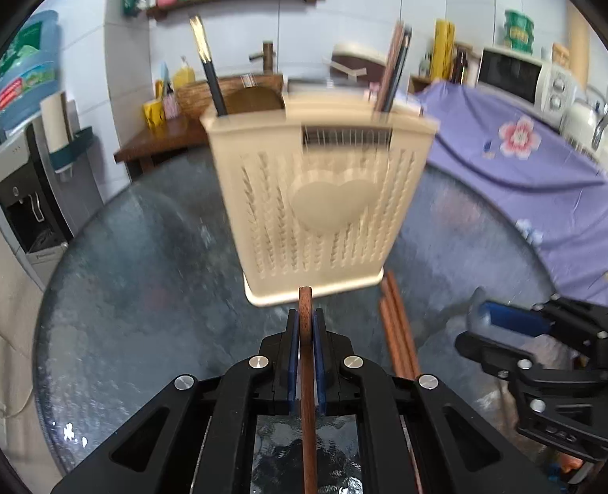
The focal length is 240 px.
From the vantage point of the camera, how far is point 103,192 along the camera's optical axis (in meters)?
0.69

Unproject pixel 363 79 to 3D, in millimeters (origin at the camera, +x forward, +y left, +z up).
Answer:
(762, -229, 655)

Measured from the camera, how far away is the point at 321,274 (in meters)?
0.20

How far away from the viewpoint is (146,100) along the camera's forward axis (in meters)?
0.74

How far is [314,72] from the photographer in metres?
0.93

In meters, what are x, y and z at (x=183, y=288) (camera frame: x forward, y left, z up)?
(0.220, 0.121, -0.041)

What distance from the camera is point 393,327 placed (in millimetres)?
190

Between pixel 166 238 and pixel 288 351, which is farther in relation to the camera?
pixel 166 238

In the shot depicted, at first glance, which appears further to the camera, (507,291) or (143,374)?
(507,291)

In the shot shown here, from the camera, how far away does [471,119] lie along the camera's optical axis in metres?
0.65

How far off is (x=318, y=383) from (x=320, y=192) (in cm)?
10.4

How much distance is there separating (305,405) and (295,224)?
107 millimetres

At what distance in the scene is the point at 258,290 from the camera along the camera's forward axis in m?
0.20

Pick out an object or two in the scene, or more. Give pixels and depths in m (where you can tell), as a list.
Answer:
- cream utensil basket [319,201]: 0.146 m
- wooden chopstick [306,335]: 0.118 m
- glass table [149,303]

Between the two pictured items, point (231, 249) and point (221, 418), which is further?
point (231, 249)

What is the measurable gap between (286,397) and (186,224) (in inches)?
11.25

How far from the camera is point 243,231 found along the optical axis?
15.1cm

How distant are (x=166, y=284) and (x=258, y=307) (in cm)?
10.6
